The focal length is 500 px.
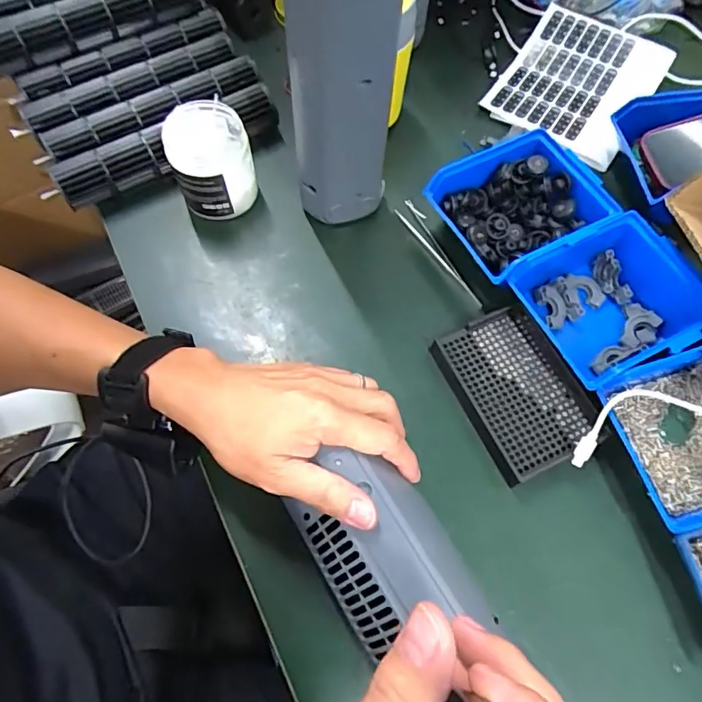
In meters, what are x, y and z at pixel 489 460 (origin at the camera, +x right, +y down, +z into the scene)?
(0.113, 0.089, 0.406)

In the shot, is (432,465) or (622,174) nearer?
(432,465)

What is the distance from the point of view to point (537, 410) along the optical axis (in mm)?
417

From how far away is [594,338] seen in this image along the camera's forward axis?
0.451m

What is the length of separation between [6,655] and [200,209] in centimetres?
38.9

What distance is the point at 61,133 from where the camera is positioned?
48.9 cm

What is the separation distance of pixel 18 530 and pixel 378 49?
520mm

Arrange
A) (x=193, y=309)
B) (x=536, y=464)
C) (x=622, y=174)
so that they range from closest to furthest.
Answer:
(x=536, y=464)
(x=193, y=309)
(x=622, y=174)

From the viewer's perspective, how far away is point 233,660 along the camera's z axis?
55.3cm

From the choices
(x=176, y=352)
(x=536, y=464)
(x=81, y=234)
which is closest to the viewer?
(x=176, y=352)

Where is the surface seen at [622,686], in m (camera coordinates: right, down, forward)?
(0.192, 0.237, 0.354)

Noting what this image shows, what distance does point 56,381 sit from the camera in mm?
361

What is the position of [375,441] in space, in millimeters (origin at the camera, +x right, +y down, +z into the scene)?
(16, 59, 324)

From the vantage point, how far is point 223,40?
0.558 m

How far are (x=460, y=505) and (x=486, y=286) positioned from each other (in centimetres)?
21.5

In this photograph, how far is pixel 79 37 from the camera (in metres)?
0.528

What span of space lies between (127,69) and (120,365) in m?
0.373

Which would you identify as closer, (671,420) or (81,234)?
(671,420)

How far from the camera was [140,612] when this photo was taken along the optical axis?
1.426 feet

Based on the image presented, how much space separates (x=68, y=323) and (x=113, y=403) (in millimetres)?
71

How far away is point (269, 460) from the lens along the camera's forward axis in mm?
311

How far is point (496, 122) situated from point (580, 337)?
282 mm

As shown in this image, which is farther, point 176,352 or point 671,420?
point 671,420
